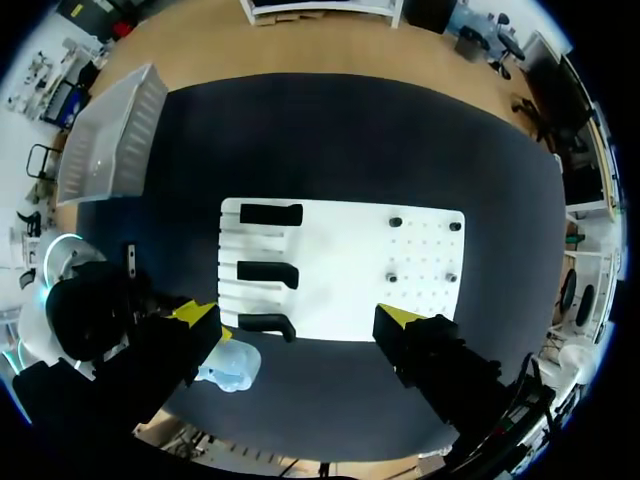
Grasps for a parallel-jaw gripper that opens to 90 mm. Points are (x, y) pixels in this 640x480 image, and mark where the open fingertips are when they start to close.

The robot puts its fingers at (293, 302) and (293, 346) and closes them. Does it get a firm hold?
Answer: Yes

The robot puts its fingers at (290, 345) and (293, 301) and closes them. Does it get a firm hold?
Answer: Yes

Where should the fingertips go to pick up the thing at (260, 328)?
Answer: [[285, 344], [290, 301]]

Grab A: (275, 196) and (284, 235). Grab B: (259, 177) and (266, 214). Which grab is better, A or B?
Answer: A

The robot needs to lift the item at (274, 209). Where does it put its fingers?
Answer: [[273, 235], [276, 196]]

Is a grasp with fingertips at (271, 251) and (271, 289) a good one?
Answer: Yes

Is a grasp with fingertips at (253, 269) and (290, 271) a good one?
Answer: No

